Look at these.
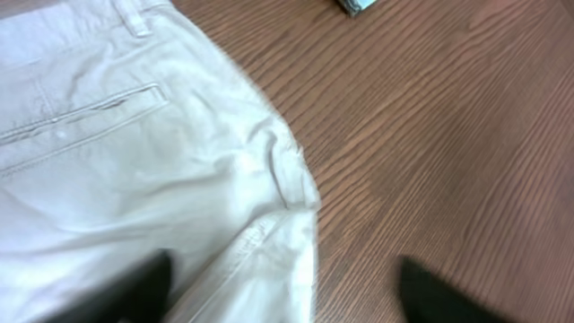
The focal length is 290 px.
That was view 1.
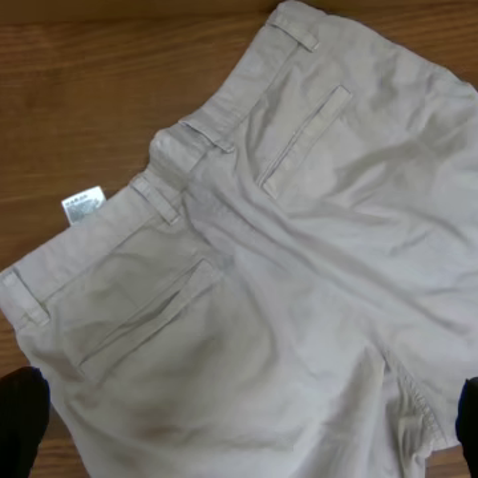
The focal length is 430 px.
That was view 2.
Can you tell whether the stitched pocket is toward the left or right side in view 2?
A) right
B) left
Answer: A
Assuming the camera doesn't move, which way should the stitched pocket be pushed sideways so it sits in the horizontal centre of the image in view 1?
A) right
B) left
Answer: A
